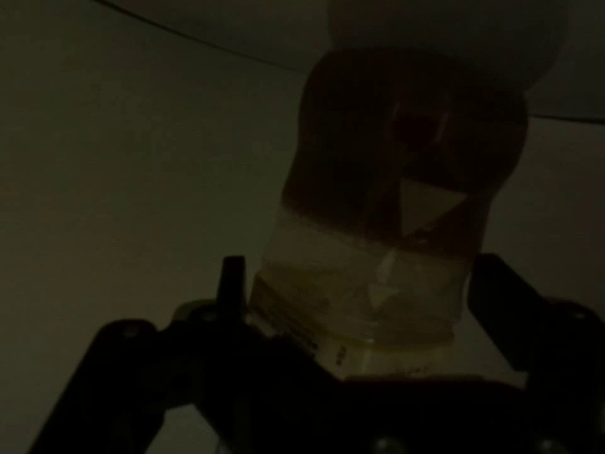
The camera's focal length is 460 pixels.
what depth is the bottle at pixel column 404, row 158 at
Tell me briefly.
Depth: 14.1 centimetres.

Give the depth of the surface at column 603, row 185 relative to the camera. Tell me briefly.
Around 35.9 centimetres.

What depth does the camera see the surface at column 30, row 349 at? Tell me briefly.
Somewhere near 27.7 centimetres.

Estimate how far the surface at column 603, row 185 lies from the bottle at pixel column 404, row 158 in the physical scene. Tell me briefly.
Straight line: 29.1 centimetres.

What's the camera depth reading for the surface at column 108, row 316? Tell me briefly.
It's 28.4 centimetres away.

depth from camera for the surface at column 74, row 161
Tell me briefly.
It's 25.8 centimetres away.

